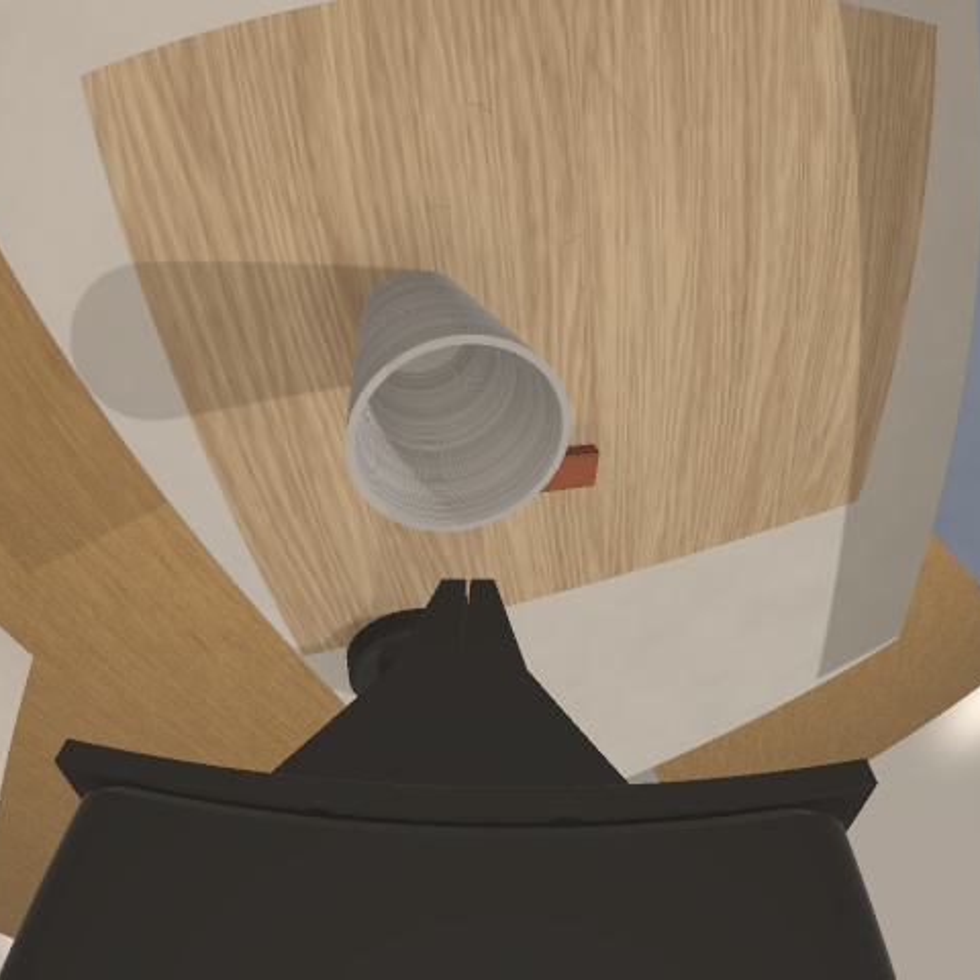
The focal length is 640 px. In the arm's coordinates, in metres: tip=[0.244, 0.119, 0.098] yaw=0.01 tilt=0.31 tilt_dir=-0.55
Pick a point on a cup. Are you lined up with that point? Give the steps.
Cup: at (448, 409)
Where the gripper would land: (387, 315)
Error right in the picture: about 0.019 m
Error up in the picture: about -0.034 m
Picture right, in the arm's axes = (cos(yaw), sin(yaw)) = (cos(0.01), sin(0.01)) = (1.000, 0.010)
Picture up, in the arm's axes = (-sin(yaw), cos(yaw)) = (-0.010, 1.000)
Move = error right * picture right + error up * picture up = 0.019 * (1.000, 0.010) + (-0.034) * (-0.010, 1.000) = (0.019, -0.034) m
New position = tip + move = (0.244, 0.119) + (0.019, -0.034) = (0.263, 0.085) m
Length of the move = sqrt(0.019^2 + (-0.034)^2) = 0.039 m
Lined up (within 0.02 m)? 0.039 >= 0.02, so no
